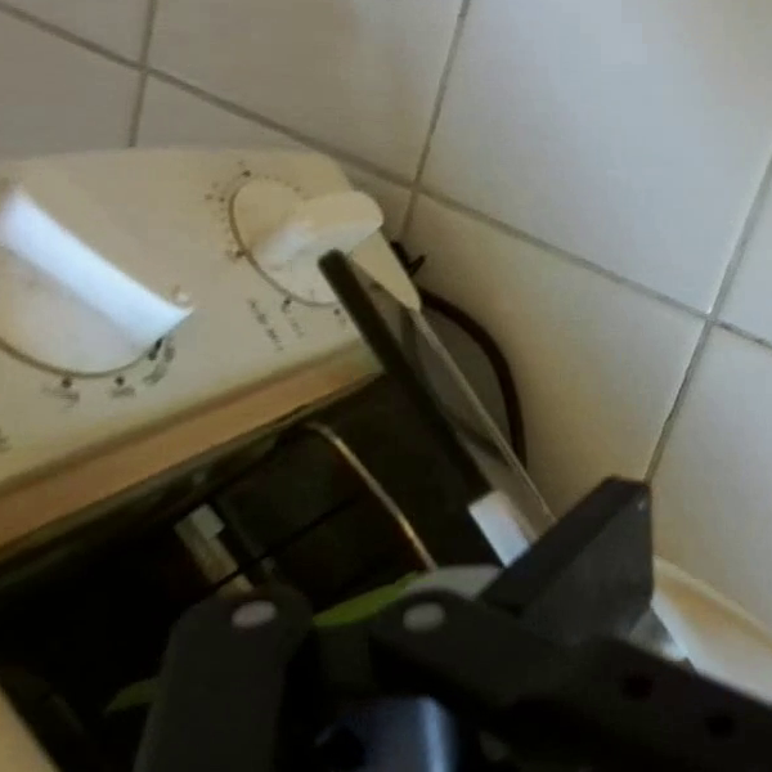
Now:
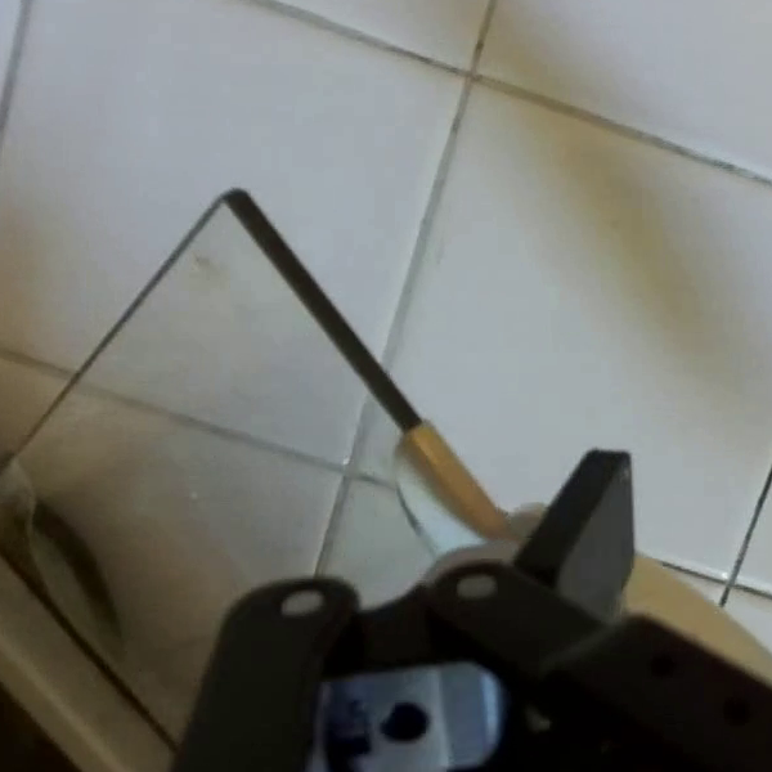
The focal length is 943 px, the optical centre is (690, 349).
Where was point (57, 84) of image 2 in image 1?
out of view
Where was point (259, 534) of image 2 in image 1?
[628, 367]
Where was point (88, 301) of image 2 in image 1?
[514, 162]
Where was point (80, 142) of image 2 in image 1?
[519, 29]
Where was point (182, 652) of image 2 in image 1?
[559, 457]
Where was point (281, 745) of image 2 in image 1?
on the gripper
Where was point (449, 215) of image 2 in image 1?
out of view
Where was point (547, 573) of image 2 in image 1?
on the gripper
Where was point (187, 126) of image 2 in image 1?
[603, 17]
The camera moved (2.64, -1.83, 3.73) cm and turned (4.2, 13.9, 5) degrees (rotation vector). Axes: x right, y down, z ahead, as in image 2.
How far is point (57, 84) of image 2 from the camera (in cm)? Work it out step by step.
In image 1: out of view, so can't triangulate
Depth by eye ~ 24.7 cm
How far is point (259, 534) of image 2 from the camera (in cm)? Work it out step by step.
In image 1: (628, 367)
Lens distortion: small
With the camera's turn undone = (628, 367) rotated by (-4.2, -13.9, -5) degrees = (394, 455)
Shift in x = 394 - 259 = 135 px
Pixels from centre = 394 - 690 = -296 px
Depth = (focal length * move right - pixels from centre * move ahead) / shift = (943 * 2.64 - (-296) * 3.73) / 135 = (2489.52 - (-1104.08)) / 135 = 3593.6 / 135 = 26.6 cm
